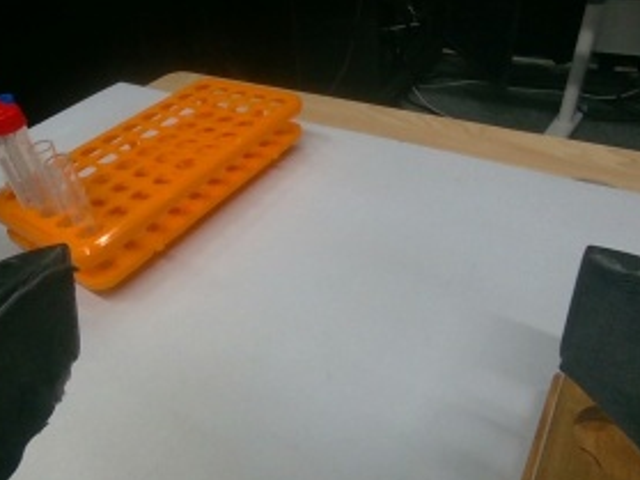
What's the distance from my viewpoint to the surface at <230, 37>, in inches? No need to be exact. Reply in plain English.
Its depth is about 66 inches.
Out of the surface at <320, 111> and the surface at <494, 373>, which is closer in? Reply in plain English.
The surface at <494, 373> is closer to the camera.
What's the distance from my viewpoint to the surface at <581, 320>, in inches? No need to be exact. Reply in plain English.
Its depth is about 4 inches.
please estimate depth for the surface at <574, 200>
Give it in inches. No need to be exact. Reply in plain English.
That's 15 inches.
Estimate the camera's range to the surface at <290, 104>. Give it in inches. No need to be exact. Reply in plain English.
17 inches from the camera.
